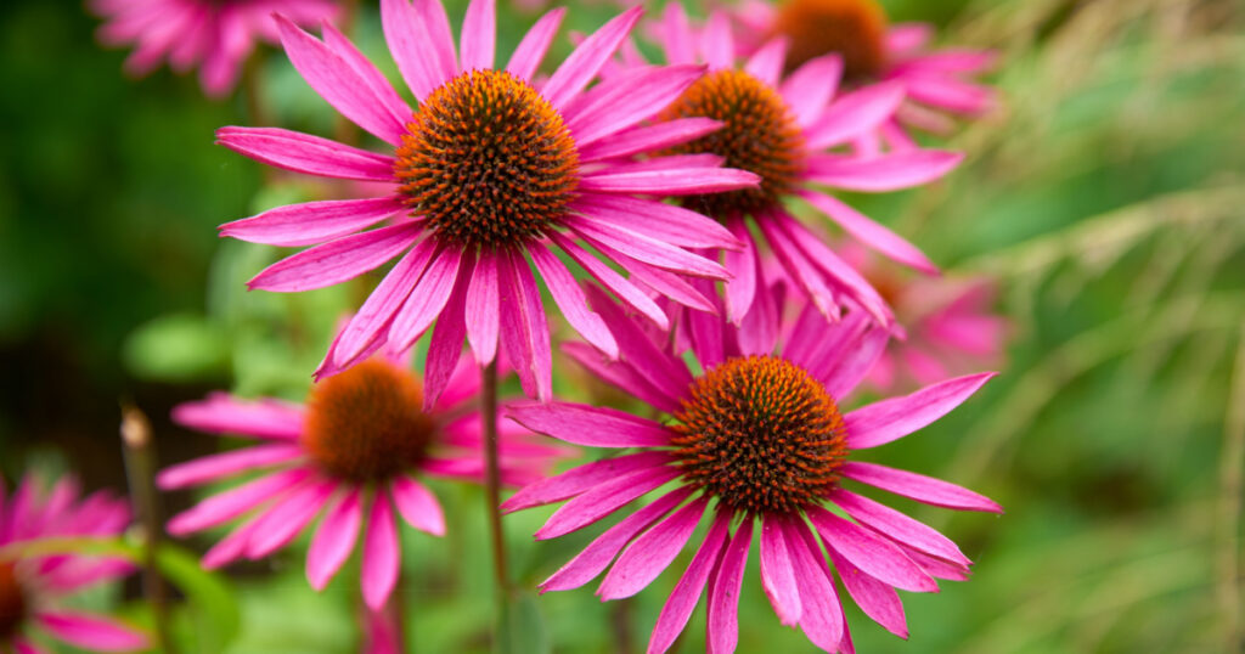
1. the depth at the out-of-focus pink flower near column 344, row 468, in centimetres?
About 38.2 cm
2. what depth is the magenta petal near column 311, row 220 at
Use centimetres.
About 31.2 cm
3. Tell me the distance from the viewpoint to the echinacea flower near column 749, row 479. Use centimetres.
About 32.5 cm
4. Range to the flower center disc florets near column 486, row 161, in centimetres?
About 33.1 cm
